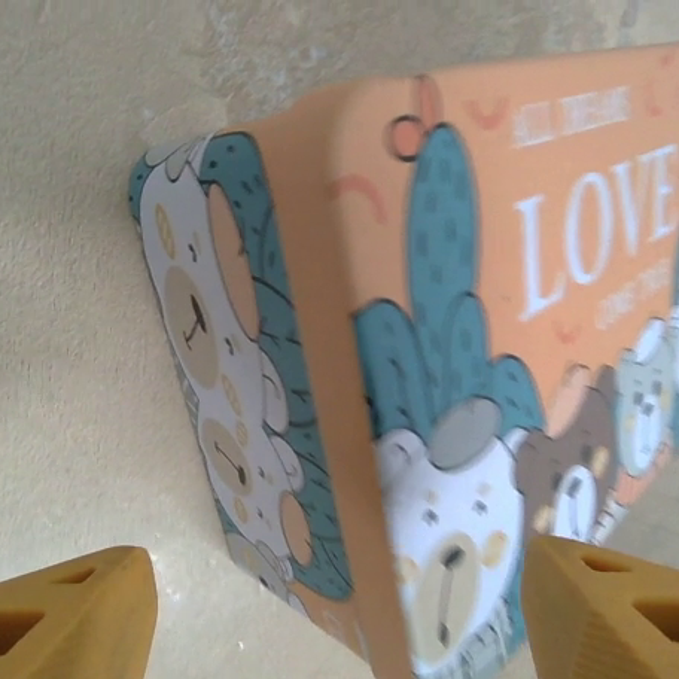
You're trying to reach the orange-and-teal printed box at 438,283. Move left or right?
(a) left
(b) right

b

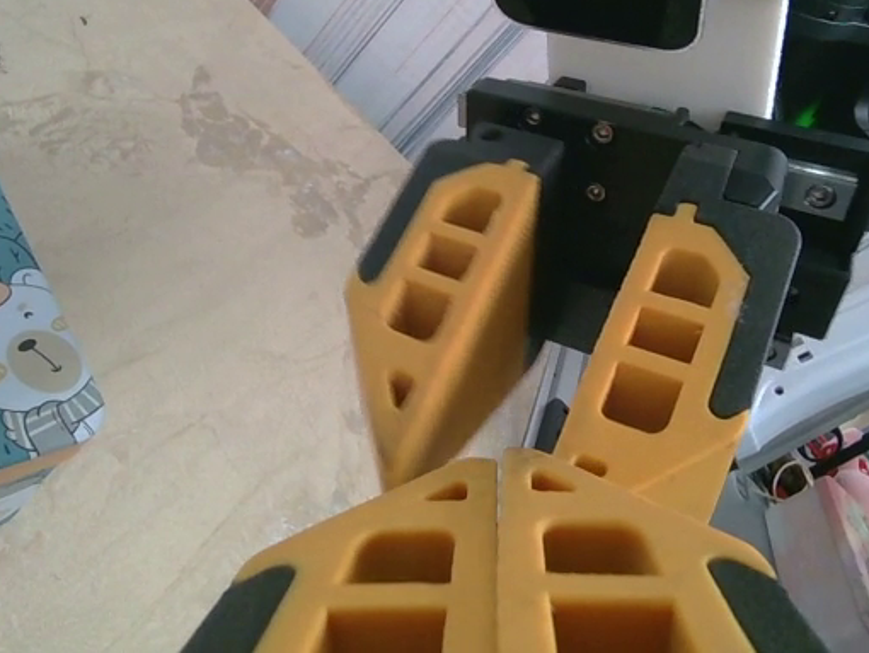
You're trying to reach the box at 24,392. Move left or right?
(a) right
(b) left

b

